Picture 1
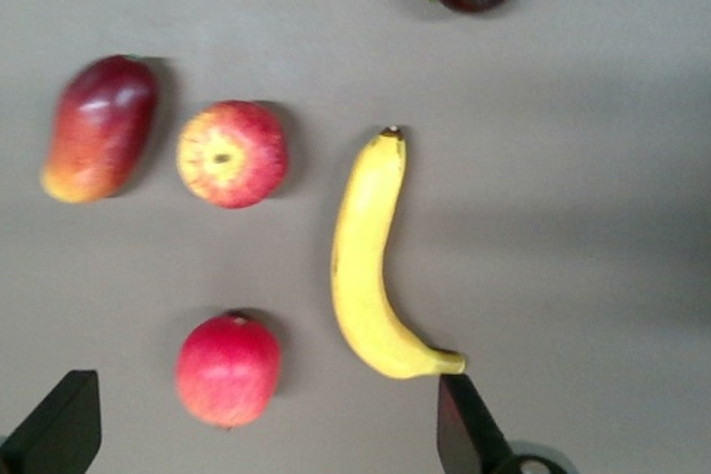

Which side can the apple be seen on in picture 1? left
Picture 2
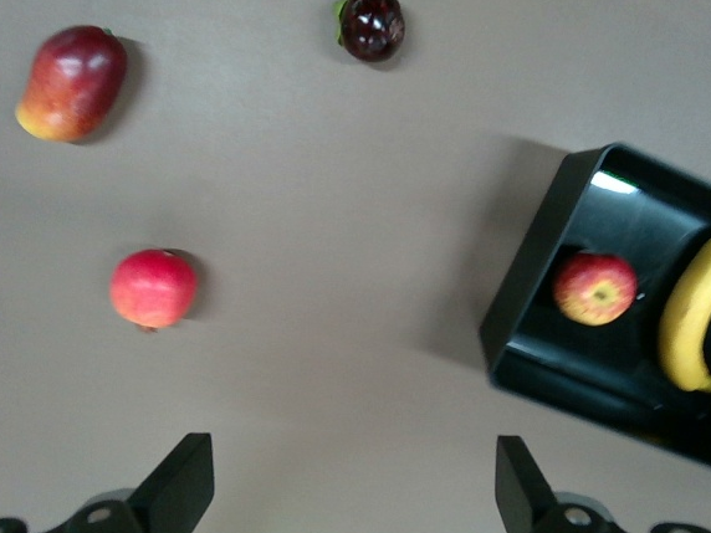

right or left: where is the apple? right
